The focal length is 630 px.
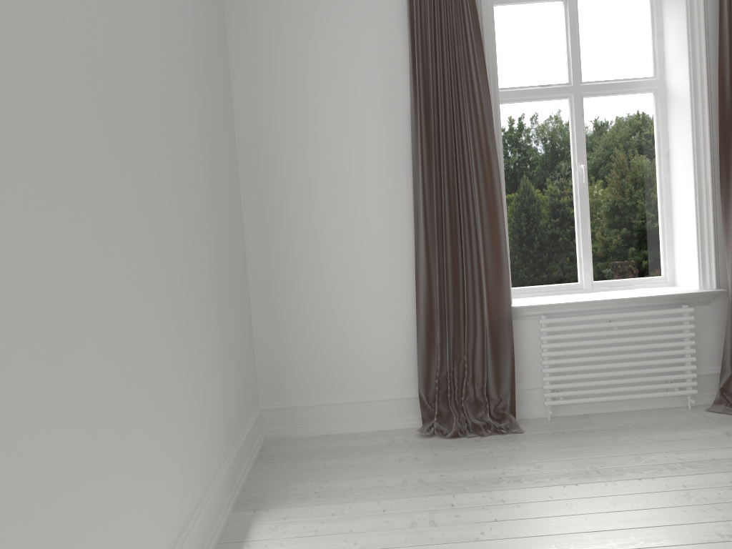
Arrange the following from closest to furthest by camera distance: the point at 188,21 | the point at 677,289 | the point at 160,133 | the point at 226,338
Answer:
the point at 160,133 < the point at 188,21 < the point at 226,338 < the point at 677,289

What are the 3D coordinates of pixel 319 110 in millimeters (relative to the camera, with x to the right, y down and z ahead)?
(-265, -942, 3642)

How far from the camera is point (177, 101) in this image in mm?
2462

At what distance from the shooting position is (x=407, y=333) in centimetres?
372

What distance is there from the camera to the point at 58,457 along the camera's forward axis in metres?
1.32

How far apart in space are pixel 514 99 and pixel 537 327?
1.44 metres

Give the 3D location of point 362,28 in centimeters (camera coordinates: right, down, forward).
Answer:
(-2, -141, 362)

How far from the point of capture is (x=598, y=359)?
3.63 m

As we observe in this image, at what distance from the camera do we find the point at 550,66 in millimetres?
3996

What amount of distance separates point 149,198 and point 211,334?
847 mm

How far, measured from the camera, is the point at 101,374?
157 centimetres

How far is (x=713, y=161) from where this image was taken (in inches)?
145

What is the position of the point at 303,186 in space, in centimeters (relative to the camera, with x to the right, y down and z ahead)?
(-36, -51, 367)

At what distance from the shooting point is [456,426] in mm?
3509

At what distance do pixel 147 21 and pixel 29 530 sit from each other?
1.66m

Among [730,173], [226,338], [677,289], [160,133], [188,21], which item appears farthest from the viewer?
[677,289]

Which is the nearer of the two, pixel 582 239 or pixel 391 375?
pixel 391 375

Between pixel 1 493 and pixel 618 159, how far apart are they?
3.85 m

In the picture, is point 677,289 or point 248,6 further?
point 677,289

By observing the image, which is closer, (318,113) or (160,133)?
(160,133)

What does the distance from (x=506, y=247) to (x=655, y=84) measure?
4.94 feet

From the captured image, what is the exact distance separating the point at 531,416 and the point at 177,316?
2.33 metres

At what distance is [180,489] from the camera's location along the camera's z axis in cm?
212
